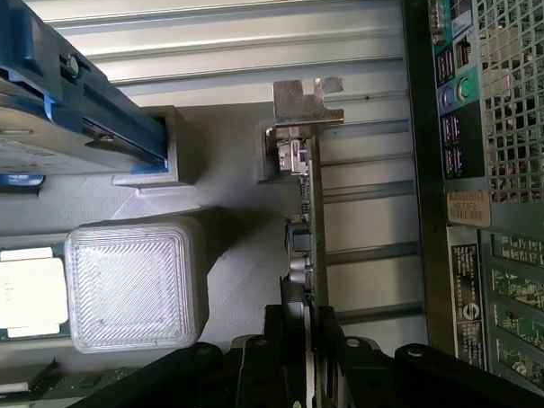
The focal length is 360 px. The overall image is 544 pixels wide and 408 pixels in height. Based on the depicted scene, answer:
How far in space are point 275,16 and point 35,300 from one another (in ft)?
0.722

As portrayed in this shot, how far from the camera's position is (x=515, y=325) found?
8.15 inches

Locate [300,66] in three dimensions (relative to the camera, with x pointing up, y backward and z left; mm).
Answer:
(86, -222, -18)

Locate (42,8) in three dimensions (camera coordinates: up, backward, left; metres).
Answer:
(0.121, -0.217, 0.141)

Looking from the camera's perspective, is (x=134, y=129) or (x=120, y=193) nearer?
(x=134, y=129)

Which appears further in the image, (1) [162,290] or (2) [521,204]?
(2) [521,204]

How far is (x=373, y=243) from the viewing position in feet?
0.736

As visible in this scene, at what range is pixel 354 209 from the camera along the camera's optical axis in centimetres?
22.4

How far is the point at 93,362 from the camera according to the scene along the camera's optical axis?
212 millimetres

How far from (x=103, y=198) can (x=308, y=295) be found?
141 millimetres

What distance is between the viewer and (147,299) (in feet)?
0.246

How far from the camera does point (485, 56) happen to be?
163 mm

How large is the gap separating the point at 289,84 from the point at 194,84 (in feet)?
0.466

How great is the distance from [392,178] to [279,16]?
0.124m

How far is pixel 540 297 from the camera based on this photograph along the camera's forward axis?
208 millimetres

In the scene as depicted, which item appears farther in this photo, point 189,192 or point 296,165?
point 189,192

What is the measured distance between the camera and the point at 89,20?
0.218 metres
